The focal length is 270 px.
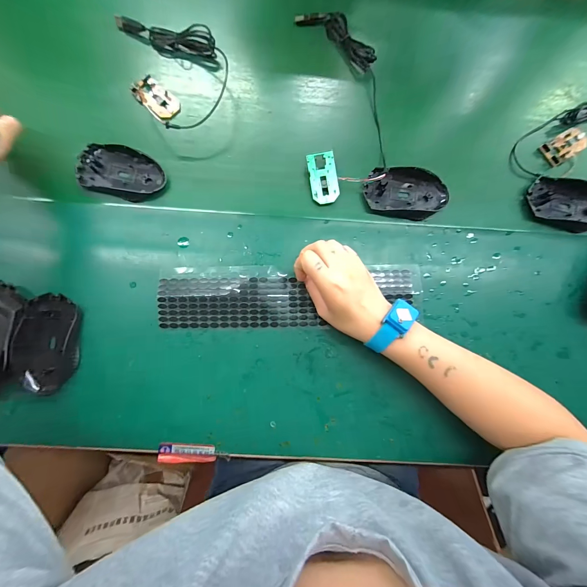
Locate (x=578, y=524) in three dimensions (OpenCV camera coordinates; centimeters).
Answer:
(20.4, 16.5, 19.5)

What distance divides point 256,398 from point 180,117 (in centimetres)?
39.7

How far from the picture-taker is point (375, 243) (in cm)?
36.2

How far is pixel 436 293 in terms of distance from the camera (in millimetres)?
355

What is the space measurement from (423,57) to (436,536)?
2.472ft

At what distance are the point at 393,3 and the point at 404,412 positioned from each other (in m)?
0.72

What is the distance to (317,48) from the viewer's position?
49.9cm

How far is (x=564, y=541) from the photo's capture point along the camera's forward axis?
192 mm

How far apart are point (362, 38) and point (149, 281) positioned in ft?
2.13

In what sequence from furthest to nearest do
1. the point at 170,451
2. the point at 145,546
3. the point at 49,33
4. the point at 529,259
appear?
the point at 49,33
the point at 529,259
the point at 170,451
the point at 145,546

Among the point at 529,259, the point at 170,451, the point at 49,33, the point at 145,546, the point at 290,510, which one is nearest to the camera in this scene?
the point at 145,546

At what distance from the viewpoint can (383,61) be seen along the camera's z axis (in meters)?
0.58

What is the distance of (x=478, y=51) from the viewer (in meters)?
0.50

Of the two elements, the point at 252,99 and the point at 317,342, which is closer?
the point at 317,342

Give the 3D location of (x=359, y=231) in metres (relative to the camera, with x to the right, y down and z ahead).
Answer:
(0.088, -0.083, 0.366)

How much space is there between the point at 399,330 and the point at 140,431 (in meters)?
0.32

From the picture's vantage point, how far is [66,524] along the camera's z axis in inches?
25.91

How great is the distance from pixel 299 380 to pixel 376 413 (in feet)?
0.35

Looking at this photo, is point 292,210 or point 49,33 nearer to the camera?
point 292,210

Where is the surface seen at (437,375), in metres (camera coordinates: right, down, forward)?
(0.156, 0.089, 0.296)

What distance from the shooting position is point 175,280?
339 mm

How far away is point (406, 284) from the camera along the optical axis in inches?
13.95

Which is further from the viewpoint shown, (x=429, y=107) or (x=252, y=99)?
(x=429, y=107)
